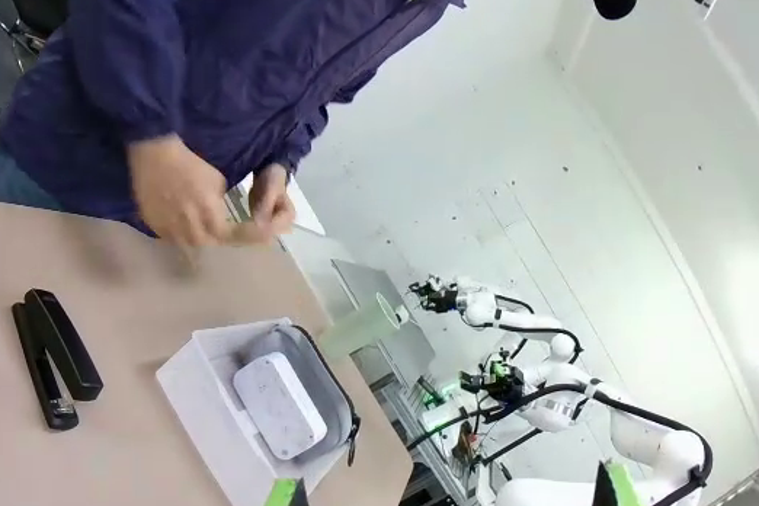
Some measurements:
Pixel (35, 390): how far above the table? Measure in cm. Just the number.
0.0
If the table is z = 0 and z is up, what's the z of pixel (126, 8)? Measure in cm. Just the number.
21.9
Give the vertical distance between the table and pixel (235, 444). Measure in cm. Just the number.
5.1
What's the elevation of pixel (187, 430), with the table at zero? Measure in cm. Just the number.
0.0
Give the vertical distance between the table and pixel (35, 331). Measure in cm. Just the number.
2.4
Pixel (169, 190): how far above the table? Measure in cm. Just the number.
14.1
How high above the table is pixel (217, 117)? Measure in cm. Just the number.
18.9
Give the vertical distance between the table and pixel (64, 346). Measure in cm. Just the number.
5.3
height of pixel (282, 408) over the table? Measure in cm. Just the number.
5.1
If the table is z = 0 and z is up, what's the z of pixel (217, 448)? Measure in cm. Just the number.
2.5
